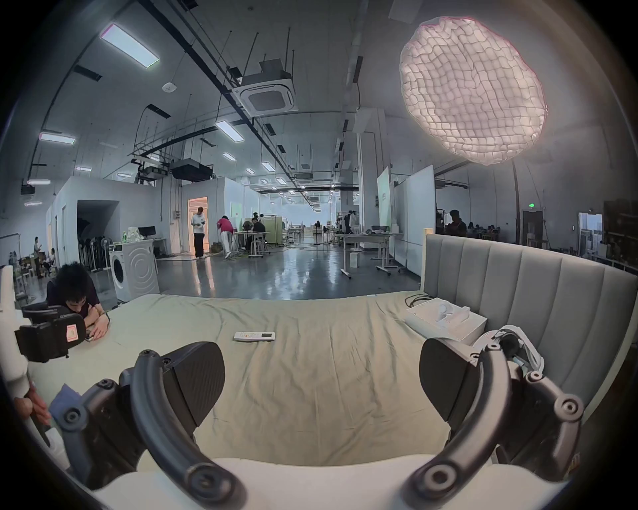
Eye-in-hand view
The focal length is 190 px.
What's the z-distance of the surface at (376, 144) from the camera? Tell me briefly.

In this image, the depth of the surface at (376, 144) is roughly 552 centimetres.

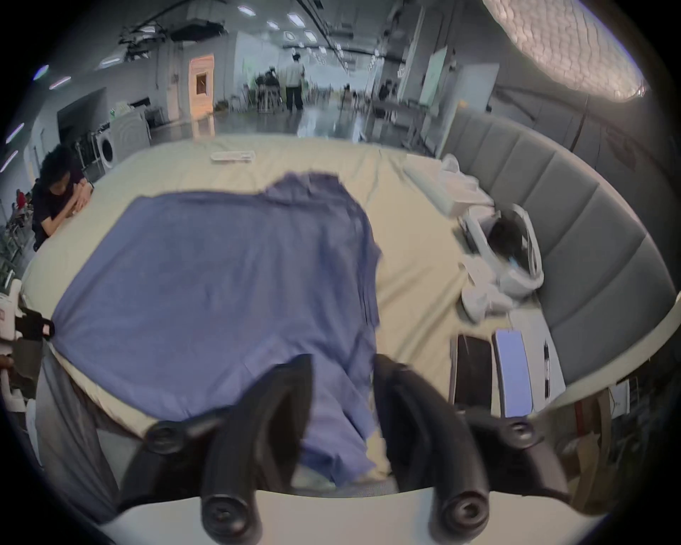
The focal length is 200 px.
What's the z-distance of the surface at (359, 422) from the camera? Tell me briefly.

In this image, the depth of the surface at (359, 422) is roughly 18 centimetres.

